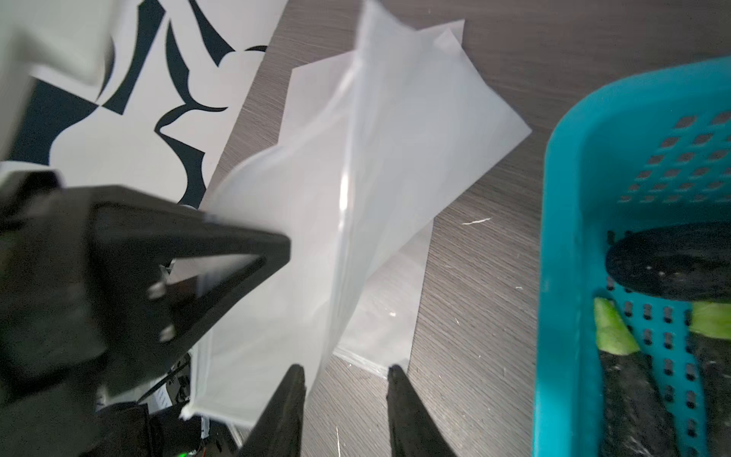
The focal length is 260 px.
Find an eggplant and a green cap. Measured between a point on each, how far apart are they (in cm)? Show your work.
Eggplant: at (638, 419), depth ≈ 14.3 cm
Green cap: at (615, 340), depth ≈ 16.1 cm
Offset across the image ≈ 3.5 cm
Depth offset = 16.1 - 14.3 = 1.8 cm
Straight-line distance = √(offset across the image² + depth offset²) = √(3.5² + 1.8²) = 3.9 cm
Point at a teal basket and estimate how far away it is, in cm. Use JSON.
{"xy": [638, 157], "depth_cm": 13.5}
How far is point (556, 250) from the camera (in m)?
0.117
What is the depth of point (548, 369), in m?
0.112
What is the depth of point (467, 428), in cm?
21.3
